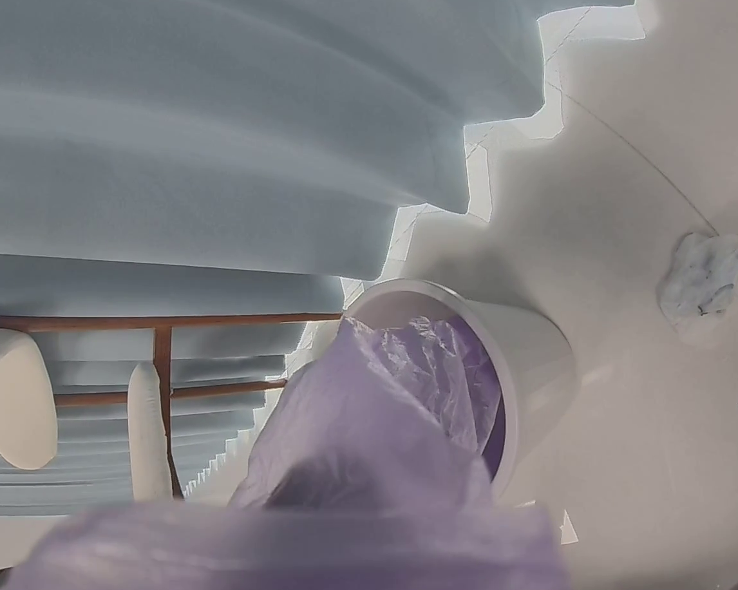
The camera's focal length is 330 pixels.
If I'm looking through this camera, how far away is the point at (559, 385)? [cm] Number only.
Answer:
32.8
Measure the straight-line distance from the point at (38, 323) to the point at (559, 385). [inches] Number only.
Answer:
26.9
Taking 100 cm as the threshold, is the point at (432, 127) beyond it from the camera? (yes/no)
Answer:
No.
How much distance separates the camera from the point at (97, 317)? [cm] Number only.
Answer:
40.0
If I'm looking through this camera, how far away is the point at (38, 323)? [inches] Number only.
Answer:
13.5
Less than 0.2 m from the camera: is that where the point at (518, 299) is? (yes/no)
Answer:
No.
